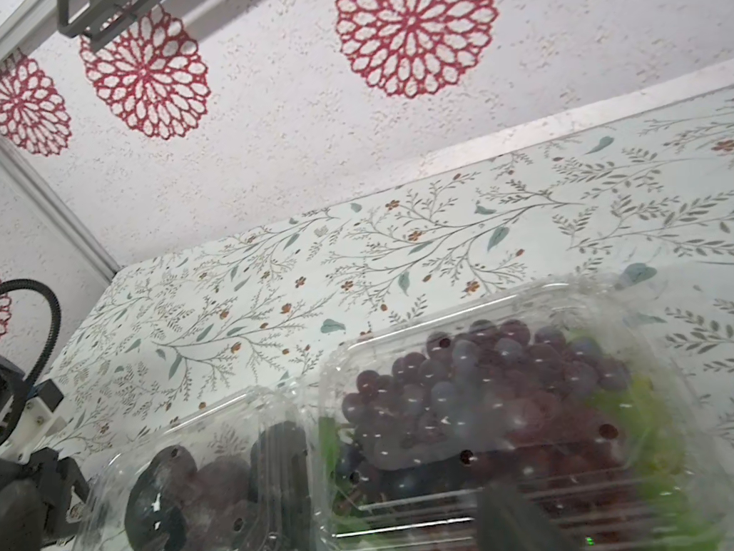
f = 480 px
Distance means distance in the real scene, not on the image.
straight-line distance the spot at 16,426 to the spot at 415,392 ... 32.3cm
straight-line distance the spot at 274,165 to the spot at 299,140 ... 6.0cm
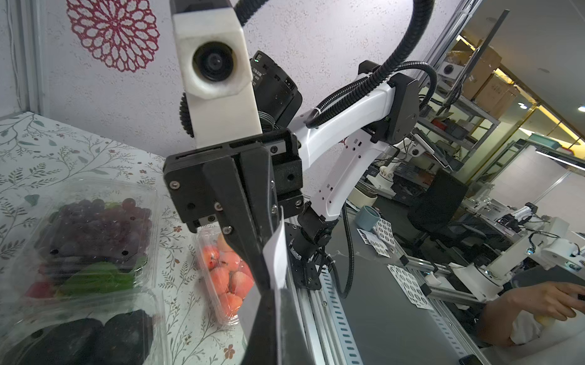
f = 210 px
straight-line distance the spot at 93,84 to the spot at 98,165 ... 24.6cm
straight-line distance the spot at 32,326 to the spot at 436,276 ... 108.4cm
